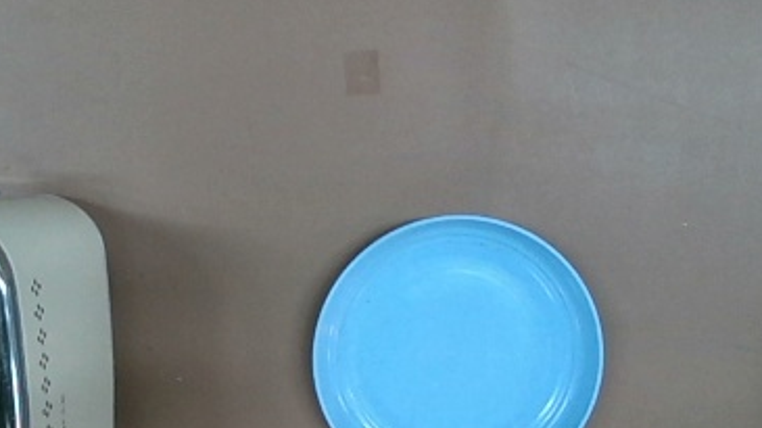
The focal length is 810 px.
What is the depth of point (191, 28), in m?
0.55
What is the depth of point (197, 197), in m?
0.56
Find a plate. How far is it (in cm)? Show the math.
Position in the image: (460, 347)
Opposite edges: (314, 357), (602, 357)
Size in pixels = 602 - 314 = 288 px
Real size ~ 19.6 cm
Depth = focal length * real size / size in pixels = 810 * 19.6 / 288 = 55.1 cm
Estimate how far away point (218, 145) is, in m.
0.56
